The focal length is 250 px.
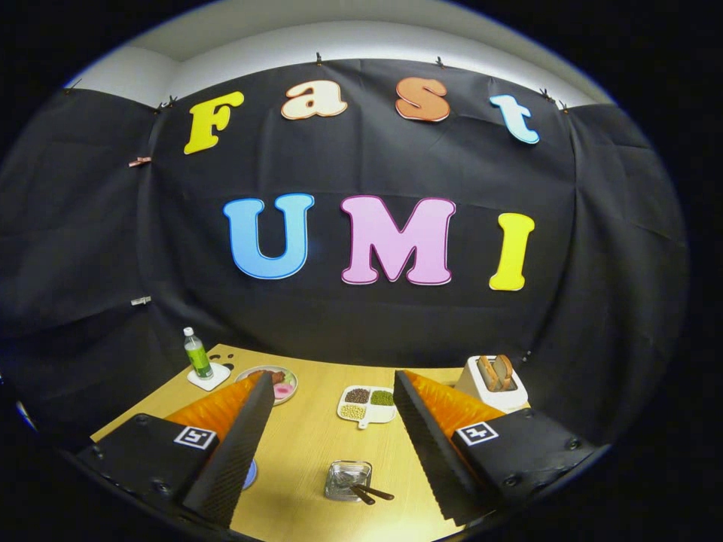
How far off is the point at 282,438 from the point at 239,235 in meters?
0.756

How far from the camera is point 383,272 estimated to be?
2.624 feet

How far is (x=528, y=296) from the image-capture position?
0.781 meters

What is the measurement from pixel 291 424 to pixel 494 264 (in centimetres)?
83.6

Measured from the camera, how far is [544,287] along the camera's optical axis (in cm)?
76.7

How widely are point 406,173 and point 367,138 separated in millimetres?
186

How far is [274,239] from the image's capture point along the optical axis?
31.44 inches

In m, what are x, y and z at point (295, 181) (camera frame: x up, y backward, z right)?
(0.345, -0.749, -0.210)

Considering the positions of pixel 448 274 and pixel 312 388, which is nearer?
pixel 312 388

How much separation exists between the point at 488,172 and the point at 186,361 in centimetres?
160.1

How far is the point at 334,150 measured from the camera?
0.717 m

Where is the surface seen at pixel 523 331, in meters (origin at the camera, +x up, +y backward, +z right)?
(-0.265, -0.813, 0.660)

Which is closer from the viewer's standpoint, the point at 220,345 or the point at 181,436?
the point at 181,436

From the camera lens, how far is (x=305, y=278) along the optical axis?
823mm

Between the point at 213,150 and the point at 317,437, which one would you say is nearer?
the point at 317,437

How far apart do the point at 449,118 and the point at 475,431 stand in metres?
0.940

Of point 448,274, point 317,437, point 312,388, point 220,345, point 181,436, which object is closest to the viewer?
point 181,436

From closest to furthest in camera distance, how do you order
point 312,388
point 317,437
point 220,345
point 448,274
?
1. point 317,437
2. point 312,388
3. point 448,274
4. point 220,345

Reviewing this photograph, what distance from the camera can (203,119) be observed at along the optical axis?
69.2 centimetres

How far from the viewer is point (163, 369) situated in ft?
2.761

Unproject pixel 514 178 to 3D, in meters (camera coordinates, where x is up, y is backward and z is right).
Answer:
(0.373, -0.690, 0.545)

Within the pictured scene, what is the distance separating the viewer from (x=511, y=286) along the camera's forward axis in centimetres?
77.7

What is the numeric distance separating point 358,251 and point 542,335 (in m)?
0.877
